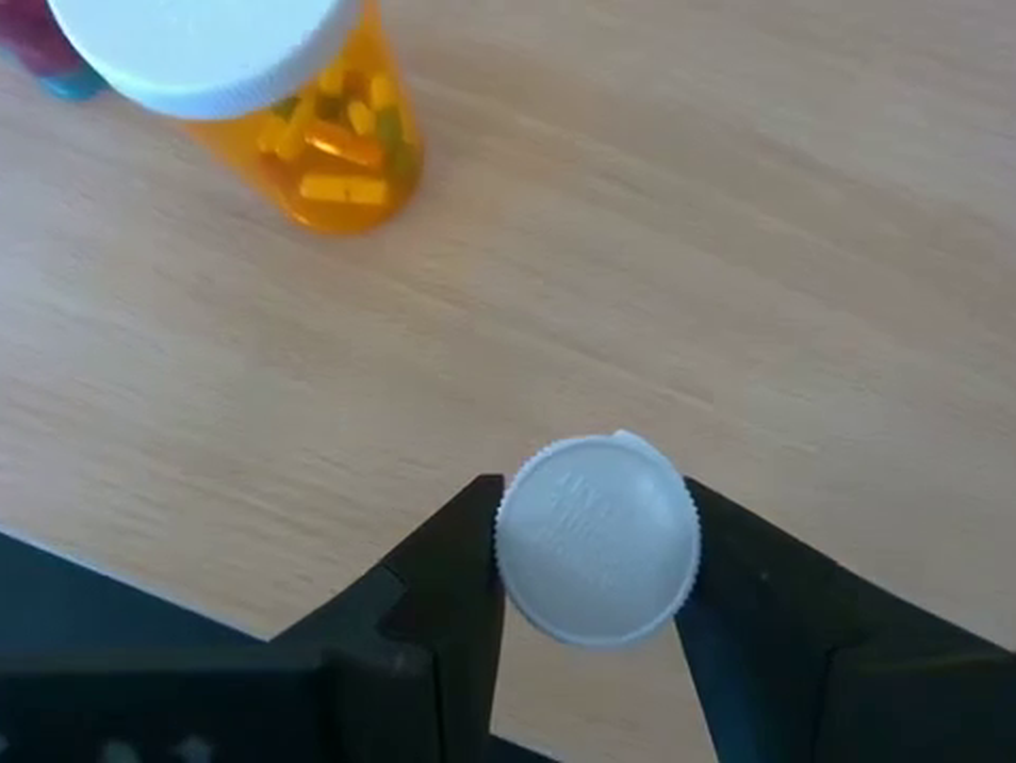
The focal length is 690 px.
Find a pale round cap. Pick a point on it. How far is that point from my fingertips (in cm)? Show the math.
Where the fingertips would meet: at (587, 507), depth: about 11.0 cm
Pale round cap: at (595, 525), depth: about 9.0 cm
Ahead = object depth - fingertip depth = 9.0 - 11.0 = -2.0 cm
Right of the fingertips: about -0.1 cm
Down from the fingertips: about -0.1 cm
Distance = sqrt(ahead^2 + right^2 + down^2) = sqrt((-2.0)^2 + (-0.1)^2 + (-0.1)^2) = 2.0 cm
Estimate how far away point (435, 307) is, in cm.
15.7
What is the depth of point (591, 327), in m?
0.155
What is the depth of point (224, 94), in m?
0.093
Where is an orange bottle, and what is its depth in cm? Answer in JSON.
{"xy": [269, 69], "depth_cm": 9.2}
